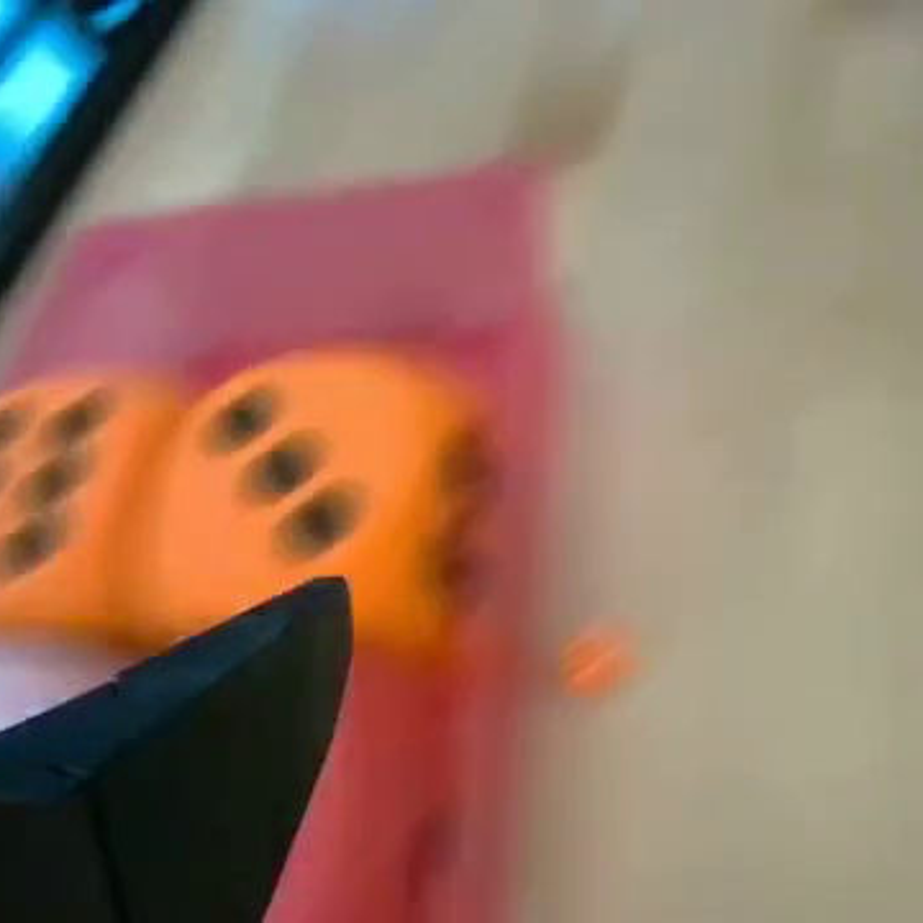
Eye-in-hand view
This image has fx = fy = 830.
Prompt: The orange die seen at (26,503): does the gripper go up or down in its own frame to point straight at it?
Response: Down.

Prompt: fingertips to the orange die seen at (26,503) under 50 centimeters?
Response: Yes.

